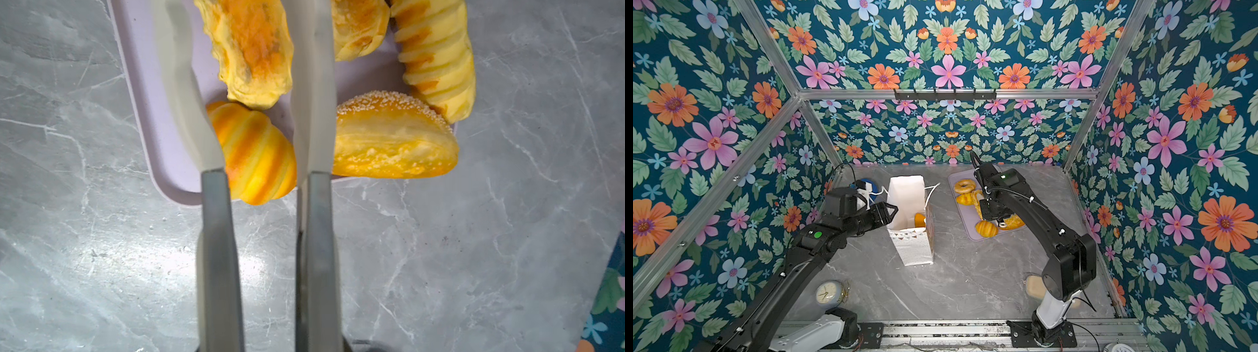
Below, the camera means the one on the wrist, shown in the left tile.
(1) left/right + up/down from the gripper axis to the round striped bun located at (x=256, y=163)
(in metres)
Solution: Move 0.009 m left and 0.006 m up.
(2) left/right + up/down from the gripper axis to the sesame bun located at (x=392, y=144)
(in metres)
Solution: Move 0.085 m right and 0.018 m up.
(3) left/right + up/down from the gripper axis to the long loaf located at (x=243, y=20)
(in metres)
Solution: Move 0.016 m left and 0.090 m up.
